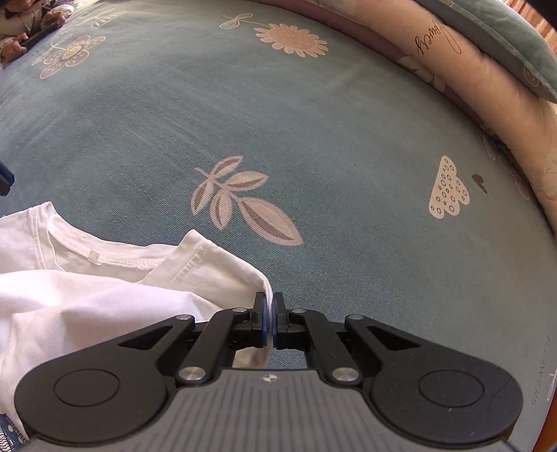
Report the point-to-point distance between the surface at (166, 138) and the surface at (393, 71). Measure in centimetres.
48.0
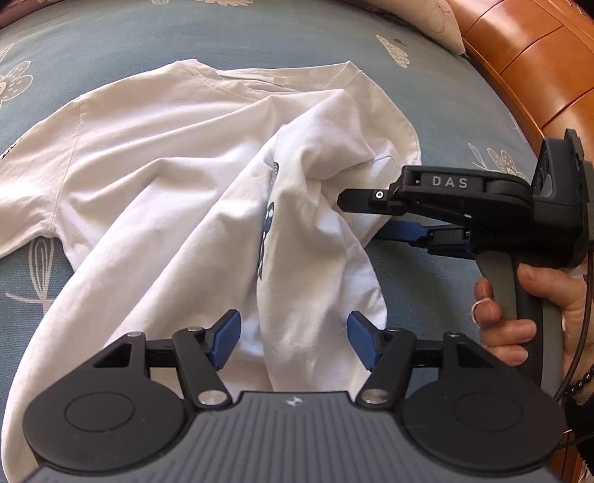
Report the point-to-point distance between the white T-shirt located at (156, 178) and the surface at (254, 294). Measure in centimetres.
12.2
